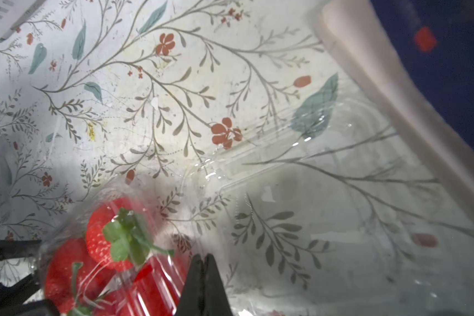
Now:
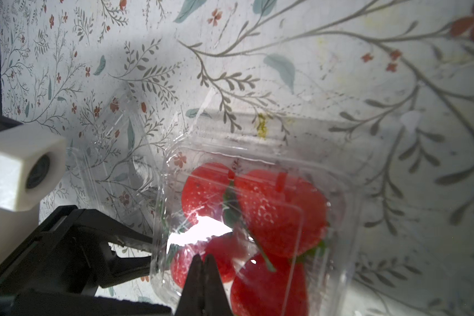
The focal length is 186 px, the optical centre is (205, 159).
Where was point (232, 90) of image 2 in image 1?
[71, 113]
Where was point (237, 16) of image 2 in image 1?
[65, 63]
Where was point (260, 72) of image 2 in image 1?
[83, 95]
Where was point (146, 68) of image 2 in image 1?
[13, 113]
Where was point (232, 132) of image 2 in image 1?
[76, 143]
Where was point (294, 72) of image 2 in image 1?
[100, 90]
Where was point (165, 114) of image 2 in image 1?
[31, 145]
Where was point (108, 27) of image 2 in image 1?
out of view
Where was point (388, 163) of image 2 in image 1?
[153, 131]
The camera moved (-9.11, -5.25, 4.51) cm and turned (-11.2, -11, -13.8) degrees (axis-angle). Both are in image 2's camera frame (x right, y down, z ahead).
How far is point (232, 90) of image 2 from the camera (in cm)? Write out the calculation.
In image 1: (71, 113)
Lens distortion: small, but non-square pixels can throw off triangulation
Depth ≈ 12.9 cm
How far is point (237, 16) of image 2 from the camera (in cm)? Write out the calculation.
In image 1: (65, 63)
Lens distortion: small, but non-square pixels can throw off triangulation
Depth ≈ 12.4 cm
